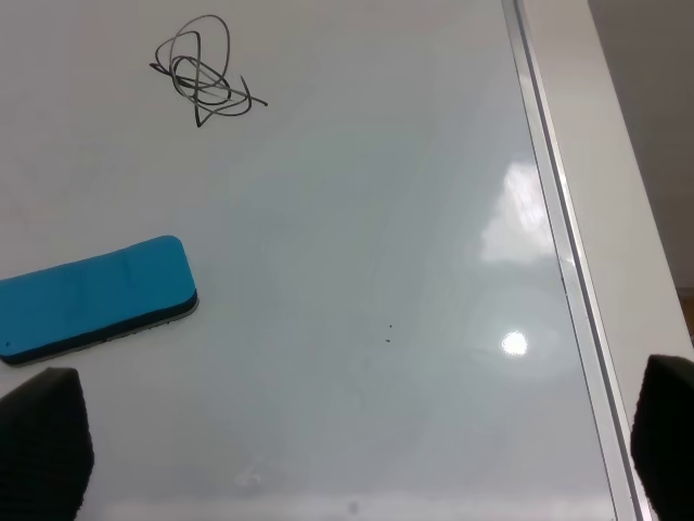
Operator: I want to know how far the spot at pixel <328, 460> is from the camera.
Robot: 35.7 cm
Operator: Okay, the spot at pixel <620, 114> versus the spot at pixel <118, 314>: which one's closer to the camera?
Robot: the spot at pixel <118, 314>
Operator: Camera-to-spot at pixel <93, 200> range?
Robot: 42.9 cm
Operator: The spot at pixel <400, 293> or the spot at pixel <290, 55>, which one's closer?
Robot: the spot at pixel <400, 293>
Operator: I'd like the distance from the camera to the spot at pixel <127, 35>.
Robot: 51.2 cm
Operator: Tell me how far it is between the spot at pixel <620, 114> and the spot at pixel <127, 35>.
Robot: 38.9 cm
